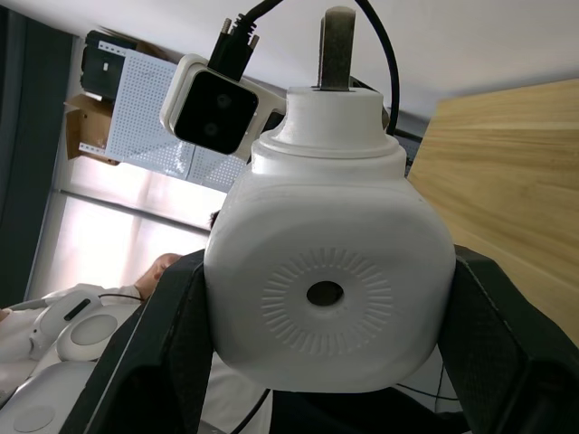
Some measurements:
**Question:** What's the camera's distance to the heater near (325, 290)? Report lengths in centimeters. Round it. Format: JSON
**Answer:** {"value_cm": 8}

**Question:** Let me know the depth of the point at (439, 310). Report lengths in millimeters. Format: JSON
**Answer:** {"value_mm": 83}

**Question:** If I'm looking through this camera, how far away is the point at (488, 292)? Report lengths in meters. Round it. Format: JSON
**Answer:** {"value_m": 0.07}

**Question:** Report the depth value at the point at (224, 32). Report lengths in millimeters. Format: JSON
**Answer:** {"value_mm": 200}

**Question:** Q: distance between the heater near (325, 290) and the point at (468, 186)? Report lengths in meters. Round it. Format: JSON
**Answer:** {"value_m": 0.45}

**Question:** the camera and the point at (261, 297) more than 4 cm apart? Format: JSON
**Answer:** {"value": true}

